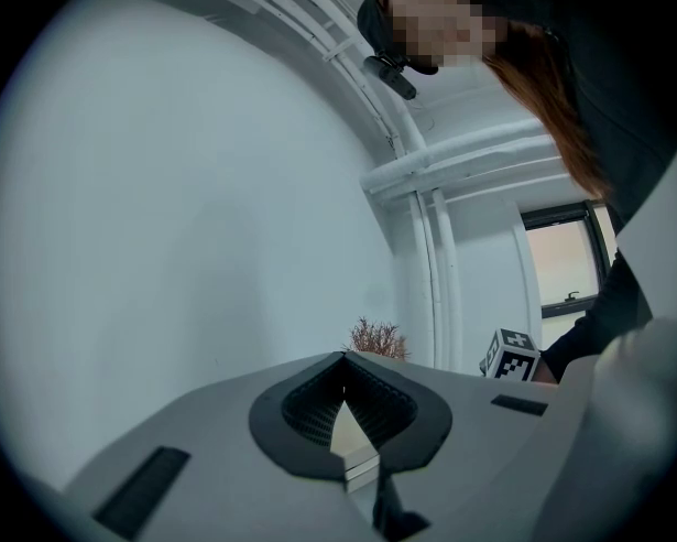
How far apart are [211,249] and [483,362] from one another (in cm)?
69.3

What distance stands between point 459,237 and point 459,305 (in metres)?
0.57

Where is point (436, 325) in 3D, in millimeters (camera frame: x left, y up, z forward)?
(-659, -367, 991)

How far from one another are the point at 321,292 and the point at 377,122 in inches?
61.02

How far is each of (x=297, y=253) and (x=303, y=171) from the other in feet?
1.41

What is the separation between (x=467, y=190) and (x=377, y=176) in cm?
81.1

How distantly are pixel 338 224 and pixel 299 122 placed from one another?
0.65 m

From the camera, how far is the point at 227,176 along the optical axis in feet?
1.52

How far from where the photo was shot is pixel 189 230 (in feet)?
1.21

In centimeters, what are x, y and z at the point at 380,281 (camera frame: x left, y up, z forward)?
(-30.0, -7.5, 116.6)

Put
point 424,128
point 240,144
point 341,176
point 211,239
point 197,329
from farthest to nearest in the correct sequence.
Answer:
point 424,128
point 341,176
point 240,144
point 211,239
point 197,329

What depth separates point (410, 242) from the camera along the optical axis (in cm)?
138.8

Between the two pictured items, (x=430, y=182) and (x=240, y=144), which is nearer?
(x=240, y=144)

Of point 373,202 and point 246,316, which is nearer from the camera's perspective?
point 246,316

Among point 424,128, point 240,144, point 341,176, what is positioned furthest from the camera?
point 424,128

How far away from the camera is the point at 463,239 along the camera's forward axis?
111.4cm

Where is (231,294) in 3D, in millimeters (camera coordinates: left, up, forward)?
(318, -70, 445)

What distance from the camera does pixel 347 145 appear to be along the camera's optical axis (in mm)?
1130

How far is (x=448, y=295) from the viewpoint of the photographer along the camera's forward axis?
3.170 ft

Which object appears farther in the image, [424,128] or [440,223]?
[424,128]

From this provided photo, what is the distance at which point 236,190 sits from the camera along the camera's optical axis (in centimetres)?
48.6

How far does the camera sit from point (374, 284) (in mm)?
1099

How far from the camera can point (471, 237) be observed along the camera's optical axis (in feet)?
3.55
